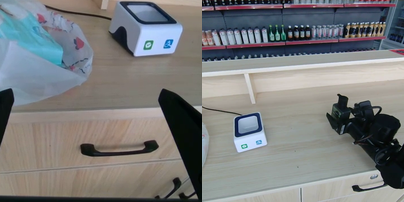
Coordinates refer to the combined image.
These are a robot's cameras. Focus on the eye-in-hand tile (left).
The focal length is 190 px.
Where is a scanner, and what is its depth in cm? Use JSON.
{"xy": [146, 30], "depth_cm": 31.8}
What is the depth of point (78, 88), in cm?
28.4
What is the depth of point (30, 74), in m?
0.18
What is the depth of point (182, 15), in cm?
58.3
